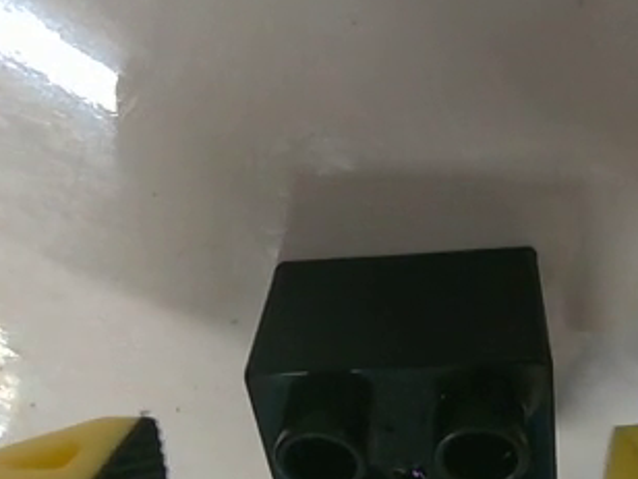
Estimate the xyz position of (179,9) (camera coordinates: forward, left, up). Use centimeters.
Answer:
(8.4, 1.5, 2.4)

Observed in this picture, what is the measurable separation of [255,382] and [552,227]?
38 mm

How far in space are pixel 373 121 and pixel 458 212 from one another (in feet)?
0.05

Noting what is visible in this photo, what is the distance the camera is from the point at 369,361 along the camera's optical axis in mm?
84

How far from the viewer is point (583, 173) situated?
0.290 ft

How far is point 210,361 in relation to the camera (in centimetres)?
11.2

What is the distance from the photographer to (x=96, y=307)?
0.11 meters

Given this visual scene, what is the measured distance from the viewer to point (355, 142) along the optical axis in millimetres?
90

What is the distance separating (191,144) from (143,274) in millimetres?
21

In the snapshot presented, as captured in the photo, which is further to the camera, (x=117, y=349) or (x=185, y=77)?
(x=117, y=349)

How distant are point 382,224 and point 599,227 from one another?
25mm

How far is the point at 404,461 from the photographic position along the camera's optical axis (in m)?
0.09

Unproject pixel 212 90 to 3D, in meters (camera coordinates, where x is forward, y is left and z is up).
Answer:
(0.089, 0.012, 0.016)

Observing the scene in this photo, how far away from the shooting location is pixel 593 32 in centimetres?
7.9

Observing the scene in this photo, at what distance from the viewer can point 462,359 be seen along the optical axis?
0.270ft

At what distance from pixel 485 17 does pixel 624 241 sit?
0.03 meters

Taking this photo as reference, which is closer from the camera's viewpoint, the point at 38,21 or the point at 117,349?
the point at 38,21

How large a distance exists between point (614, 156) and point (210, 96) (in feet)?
0.15

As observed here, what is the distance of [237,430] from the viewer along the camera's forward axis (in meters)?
0.12

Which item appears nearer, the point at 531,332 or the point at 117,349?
the point at 531,332

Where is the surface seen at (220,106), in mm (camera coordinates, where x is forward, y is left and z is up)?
(90, 11, 15)
